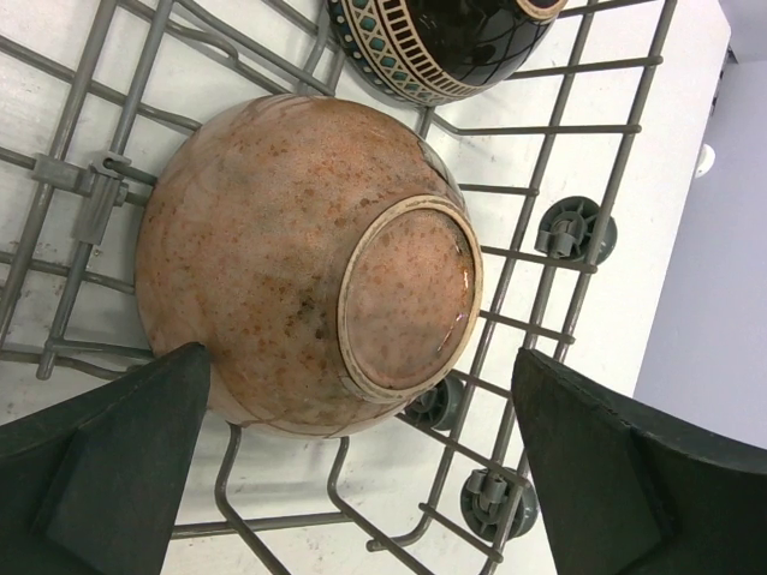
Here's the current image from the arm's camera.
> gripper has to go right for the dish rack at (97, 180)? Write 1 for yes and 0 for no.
0
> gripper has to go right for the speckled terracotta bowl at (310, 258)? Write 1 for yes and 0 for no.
0
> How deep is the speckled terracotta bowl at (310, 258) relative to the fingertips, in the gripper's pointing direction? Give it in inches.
around 0.7 inches
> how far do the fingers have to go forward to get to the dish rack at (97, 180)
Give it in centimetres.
around 4.9 centimetres
